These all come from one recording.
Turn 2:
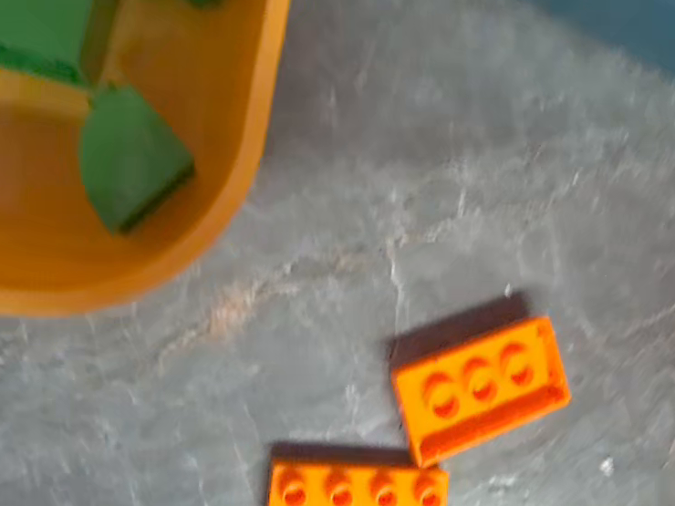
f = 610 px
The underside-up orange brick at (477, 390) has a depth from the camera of 23.4 centimeters.
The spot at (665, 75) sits 25.2 centimeters from the camera.
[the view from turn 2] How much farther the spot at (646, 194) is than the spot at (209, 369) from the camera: 3.4 centimeters.
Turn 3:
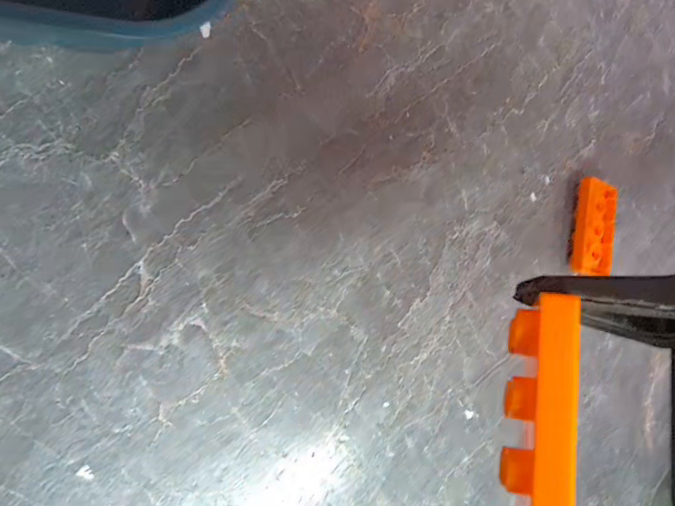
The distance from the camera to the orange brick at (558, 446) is 14.4 centimeters.
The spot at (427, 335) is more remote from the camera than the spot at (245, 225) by 5.7 centimeters.
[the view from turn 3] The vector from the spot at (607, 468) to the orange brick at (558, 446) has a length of 34.5 centimeters.
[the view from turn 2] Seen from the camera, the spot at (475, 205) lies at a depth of 24.2 centimeters.
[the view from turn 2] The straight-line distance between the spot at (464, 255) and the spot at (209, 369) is 10.3 centimeters.
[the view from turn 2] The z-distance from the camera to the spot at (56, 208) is 21.1 centimeters.
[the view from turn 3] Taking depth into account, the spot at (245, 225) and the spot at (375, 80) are 10.7 centimeters apart.
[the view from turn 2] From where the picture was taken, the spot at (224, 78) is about 21.5 centimeters away.
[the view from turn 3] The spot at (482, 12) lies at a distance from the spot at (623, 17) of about 16.3 centimeters.
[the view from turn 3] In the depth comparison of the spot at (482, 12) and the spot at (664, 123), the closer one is the spot at (482, 12).
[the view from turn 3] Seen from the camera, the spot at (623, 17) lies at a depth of 46.2 centimeters.
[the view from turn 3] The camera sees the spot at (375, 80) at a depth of 33.5 centimeters.
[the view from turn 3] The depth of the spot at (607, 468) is 44.0 centimeters.
